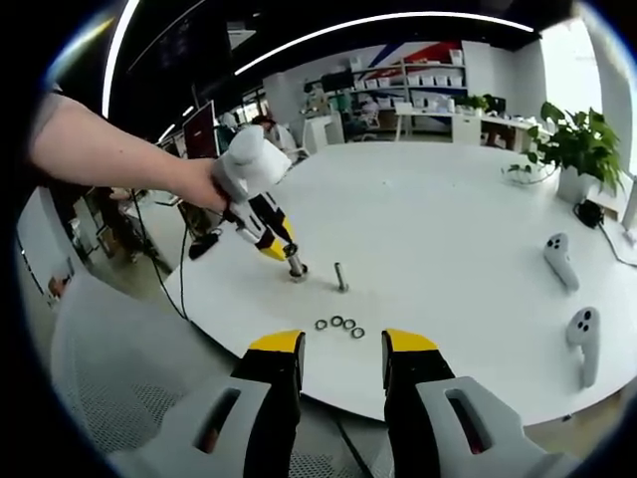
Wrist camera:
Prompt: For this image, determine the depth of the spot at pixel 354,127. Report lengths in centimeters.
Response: Somewhere near 412.6 centimeters.

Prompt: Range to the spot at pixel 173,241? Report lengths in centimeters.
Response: Depth: 171.6 centimeters.

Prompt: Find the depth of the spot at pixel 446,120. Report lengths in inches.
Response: About 158.0 inches.

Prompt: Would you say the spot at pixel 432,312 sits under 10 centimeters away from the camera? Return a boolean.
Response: False

